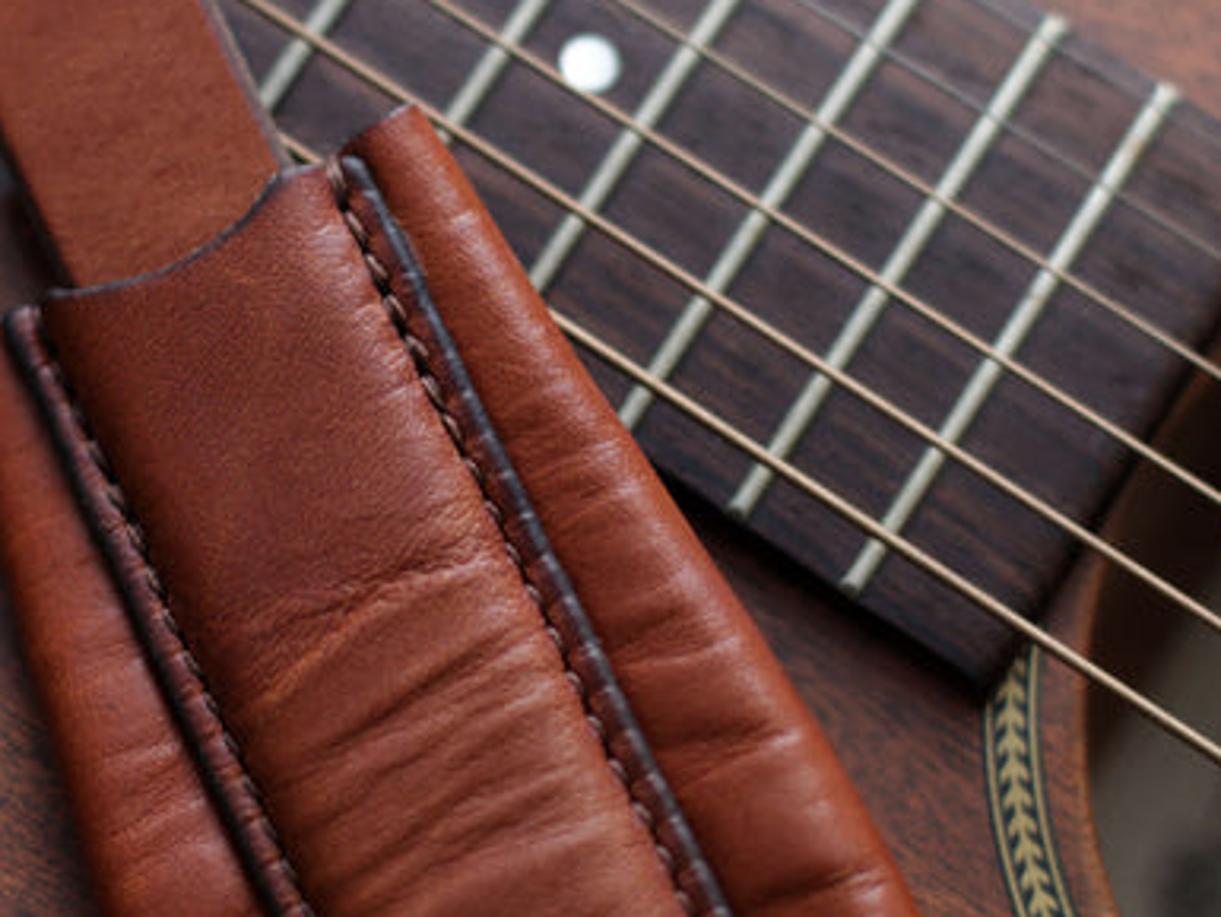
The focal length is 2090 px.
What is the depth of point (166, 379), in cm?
16.6
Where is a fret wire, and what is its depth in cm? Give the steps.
Position in the image: (1019, 325)
Edges: (854, 591), (1165, 84)
Apparent span = √((1165 − 854)² + (591 − 84)²) = 595 px
Physical span ≈ 5.4 cm
Distance from the camera = focal length × physical span ÷ apparent span = 2090 × 5.4 ÷ 595 = 19.0 cm
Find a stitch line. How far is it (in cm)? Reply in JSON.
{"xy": [518, 563], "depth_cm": 16.3}
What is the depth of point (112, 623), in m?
0.168
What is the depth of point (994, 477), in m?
0.183
